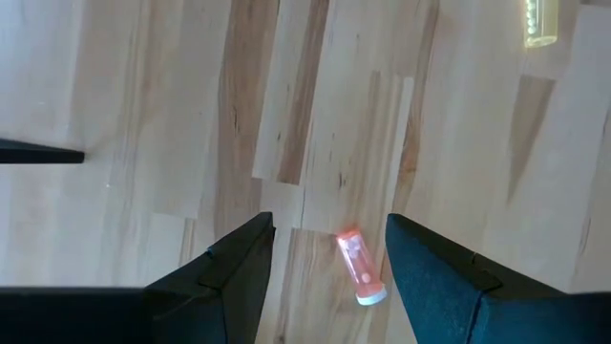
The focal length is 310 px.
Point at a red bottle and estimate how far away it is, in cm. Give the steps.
Position in the image: (359, 268)
Endpoints: (349, 229), (374, 304)
Span in pixels = √((374 - 349)² + (304 - 229)²) = 79 px
Real span ≈ 7.1 cm
Depth = focal length × real span / span in pixels = 310 × 7.1 / 79 = 27.9 cm
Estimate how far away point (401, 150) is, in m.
0.284
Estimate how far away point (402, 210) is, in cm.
28.7
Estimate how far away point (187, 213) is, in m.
0.289
